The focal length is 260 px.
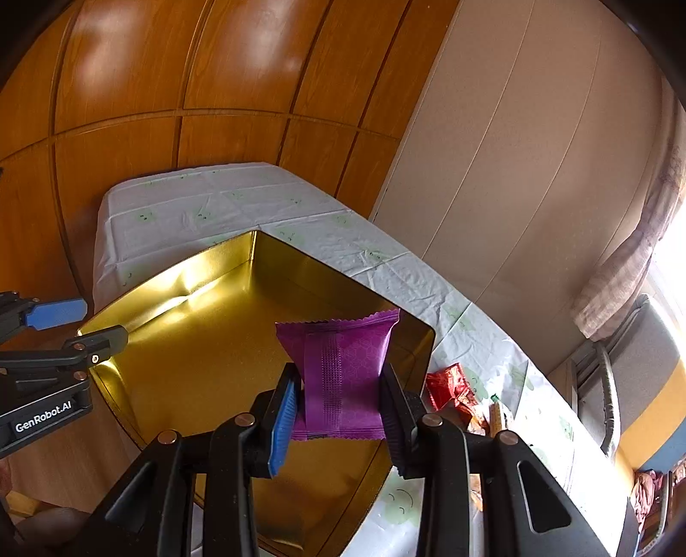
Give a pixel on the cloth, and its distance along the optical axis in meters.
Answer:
(193, 210), 0.428 meters

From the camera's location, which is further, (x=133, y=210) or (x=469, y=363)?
(x=133, y=210)

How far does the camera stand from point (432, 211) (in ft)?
4.240

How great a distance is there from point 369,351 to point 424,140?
143.9 cm

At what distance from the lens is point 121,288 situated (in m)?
0.253

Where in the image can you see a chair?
[634, 368]

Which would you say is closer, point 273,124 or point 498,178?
point 273,124

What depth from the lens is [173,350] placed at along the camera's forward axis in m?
0.229

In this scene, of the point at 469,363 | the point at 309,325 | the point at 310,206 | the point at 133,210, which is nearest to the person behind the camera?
the point at 309,325

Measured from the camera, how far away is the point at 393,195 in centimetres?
142.1

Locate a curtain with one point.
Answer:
(626,257)

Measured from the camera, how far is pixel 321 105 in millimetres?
782

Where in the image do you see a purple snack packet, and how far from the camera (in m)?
[343,368], 0.105 m

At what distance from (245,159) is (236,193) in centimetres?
33.8

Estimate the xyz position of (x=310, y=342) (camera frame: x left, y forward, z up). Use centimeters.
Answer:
(1.1, 10.7, -1.8)

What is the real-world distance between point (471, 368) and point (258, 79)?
904 millimetres

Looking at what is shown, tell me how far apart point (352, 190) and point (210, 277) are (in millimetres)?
1137

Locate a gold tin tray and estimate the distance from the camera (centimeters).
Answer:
(171,274), 24.7 centimeters

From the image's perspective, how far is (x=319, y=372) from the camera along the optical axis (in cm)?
10.5

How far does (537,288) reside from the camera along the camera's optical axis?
1.014 metres

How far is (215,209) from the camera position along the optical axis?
450 millimetres

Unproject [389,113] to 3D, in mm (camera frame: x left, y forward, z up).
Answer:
(-256, 1030, 901)

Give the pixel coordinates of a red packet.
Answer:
[448,381]
